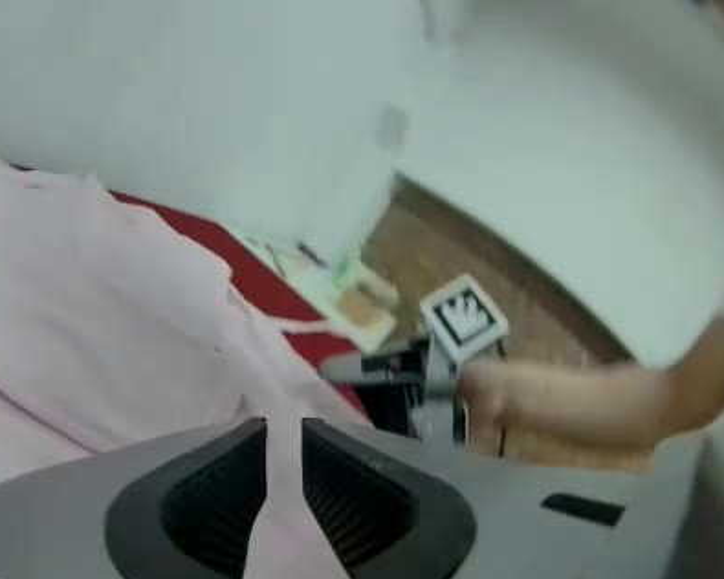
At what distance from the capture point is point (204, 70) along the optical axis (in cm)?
46.4

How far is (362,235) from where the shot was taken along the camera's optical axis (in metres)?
1.61

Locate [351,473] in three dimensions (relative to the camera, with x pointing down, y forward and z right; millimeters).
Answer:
(53, 73, -1)

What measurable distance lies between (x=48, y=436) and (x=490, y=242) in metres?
1.73

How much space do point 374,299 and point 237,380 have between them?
1.988 feet

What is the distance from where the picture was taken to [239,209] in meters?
0.85

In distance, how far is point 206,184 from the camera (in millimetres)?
668

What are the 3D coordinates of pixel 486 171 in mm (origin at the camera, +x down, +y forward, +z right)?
(-591, 1379, 659)

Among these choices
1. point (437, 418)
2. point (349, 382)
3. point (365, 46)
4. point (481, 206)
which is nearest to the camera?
point (437, 418)

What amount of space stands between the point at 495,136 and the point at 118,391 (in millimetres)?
1740

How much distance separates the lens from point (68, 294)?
152 mm

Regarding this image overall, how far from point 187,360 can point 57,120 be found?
0.53 meters

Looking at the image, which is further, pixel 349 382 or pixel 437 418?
pixel 349 382

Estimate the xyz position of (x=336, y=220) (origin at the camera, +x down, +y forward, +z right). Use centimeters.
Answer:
(-36.9, 146.4, -12.9)

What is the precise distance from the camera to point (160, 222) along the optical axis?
403 millimetres

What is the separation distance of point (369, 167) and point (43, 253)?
58.04 inches

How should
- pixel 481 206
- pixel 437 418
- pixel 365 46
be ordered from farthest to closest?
pixel 481 206
pixel 365 46
pixel 437 418

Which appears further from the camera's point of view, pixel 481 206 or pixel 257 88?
pixel 481 206

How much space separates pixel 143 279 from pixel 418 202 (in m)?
1.56

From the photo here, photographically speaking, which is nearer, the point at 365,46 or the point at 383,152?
the point at 365,46

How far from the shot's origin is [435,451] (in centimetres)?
8.0

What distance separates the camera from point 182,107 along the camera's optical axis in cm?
47.3

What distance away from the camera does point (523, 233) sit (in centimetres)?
136.2
